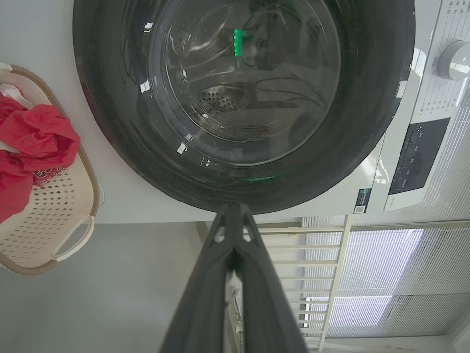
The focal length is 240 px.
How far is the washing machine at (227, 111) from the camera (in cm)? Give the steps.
Physical span ≈ 64.4 cm
Endpoints: (91, 111), (458, 111)
Span in the image = 458 - 91 = 367 px
Distance from the camera = focal length * physical span / span in the image = 240 * 64.4 / 367 = 42.1 cm
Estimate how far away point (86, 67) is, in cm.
35.3
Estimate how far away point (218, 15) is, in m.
0.375
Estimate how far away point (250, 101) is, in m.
0.432
